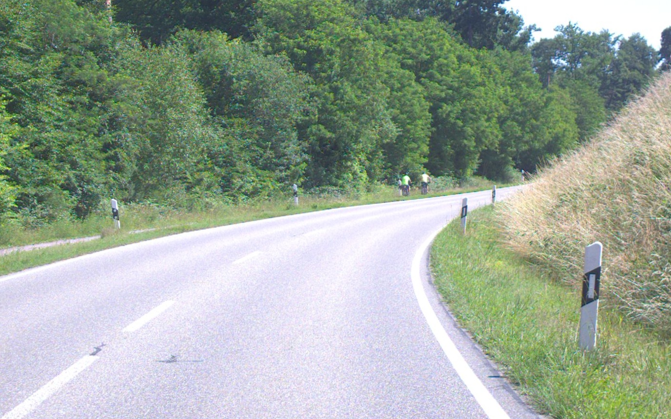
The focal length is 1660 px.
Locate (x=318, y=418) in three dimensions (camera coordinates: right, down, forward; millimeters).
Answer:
(-107, 1311, 10465)

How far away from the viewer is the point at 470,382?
12.4m

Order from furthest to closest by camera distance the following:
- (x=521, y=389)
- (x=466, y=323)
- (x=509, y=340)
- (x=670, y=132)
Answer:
(x=670, y=132)
(x=466, y=323)
(x=509, y=340)
(x=521, y=389)

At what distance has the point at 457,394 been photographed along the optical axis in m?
11.6

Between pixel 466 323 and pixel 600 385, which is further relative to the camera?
pixel 466 323

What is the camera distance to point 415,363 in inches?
536

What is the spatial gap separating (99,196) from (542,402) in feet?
162

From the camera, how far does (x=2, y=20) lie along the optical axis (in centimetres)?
5656

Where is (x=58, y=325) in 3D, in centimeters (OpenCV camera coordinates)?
(-279, 116, 1666)

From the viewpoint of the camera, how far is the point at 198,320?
57.5 ft

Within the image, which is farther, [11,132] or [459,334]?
[11,132]

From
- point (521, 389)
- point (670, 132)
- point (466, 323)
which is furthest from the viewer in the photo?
point (670, 132)

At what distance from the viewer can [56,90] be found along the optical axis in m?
58.1

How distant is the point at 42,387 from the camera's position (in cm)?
1181

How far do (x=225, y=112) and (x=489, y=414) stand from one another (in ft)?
204

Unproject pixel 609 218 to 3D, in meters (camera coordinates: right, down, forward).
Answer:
(4.20, 0.13, 25.52)

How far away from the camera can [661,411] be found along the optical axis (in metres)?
9.66

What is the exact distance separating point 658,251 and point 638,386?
8.82m

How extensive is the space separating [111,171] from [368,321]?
143 ft

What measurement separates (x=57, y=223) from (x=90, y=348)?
1625 inches

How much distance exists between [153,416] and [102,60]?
53250 mm

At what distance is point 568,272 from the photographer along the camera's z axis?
24084 mm

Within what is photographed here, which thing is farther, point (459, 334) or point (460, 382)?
point (459, 334)
